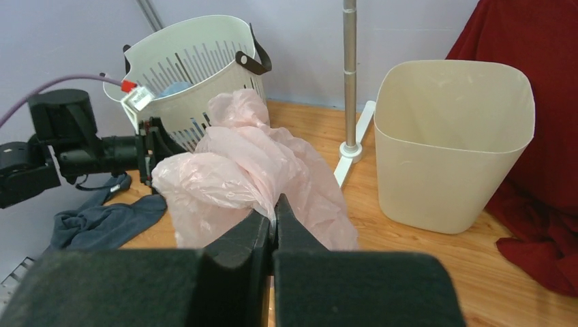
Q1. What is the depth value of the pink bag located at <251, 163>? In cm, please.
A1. 13.5 centimetres

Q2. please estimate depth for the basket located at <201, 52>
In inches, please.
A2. 32.4 inches

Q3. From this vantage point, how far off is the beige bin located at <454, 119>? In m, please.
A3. 0.570 metres

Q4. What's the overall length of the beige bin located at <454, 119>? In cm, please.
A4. 31.3 centimetres

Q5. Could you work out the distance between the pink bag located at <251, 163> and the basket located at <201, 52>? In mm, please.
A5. 787 millimetres

